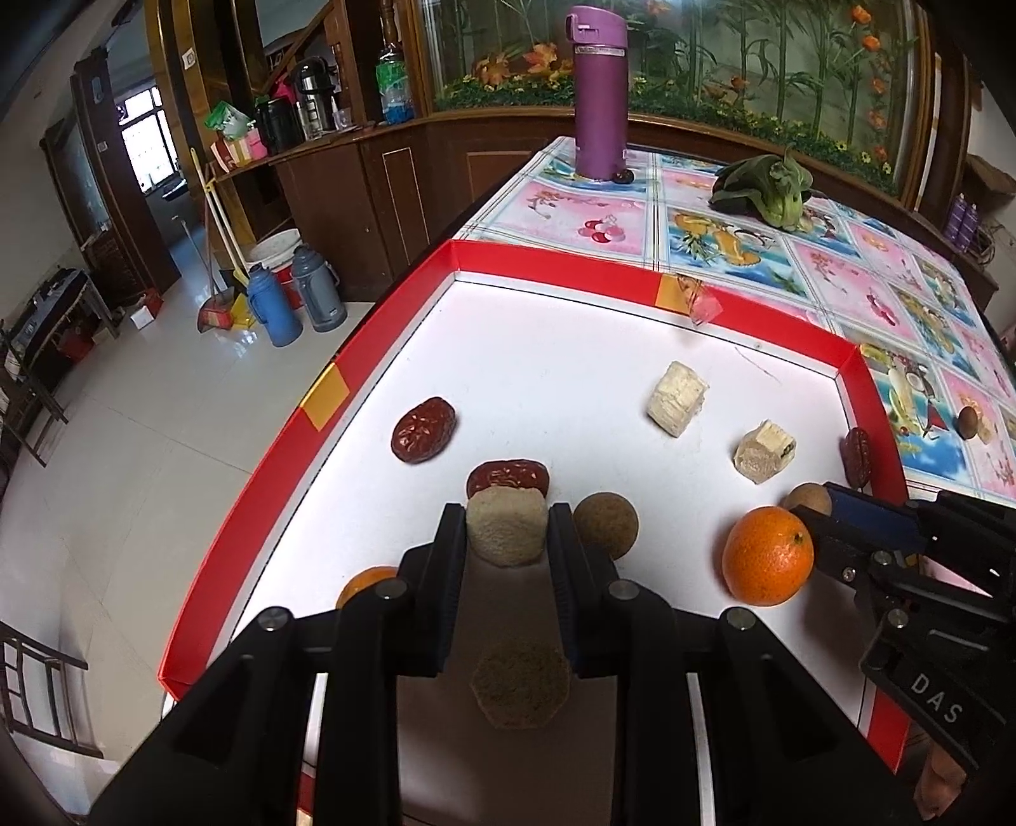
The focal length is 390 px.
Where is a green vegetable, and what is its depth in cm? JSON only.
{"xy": [766, 188], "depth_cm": 27.3}
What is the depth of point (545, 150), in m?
0.418
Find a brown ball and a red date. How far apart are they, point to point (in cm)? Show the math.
Brown ball: pixel (606, 525), depth ~ 11.3 cm
Red date: pixel (508, 475), depth ~ 12.4 cm
Difference across the image ~ 3.3 cm
Depth difference = 12.4 - 11.3 = 1.1 cm
Total distance = sqrt(difference across the image**2 + depth difference**2) = sqrt(3.3**2 + 1.1**2) = 3.5 cm
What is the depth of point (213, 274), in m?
1.588
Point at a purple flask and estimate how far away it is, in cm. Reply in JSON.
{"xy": [601, 91], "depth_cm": 29.4}
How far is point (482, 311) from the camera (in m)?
0.205
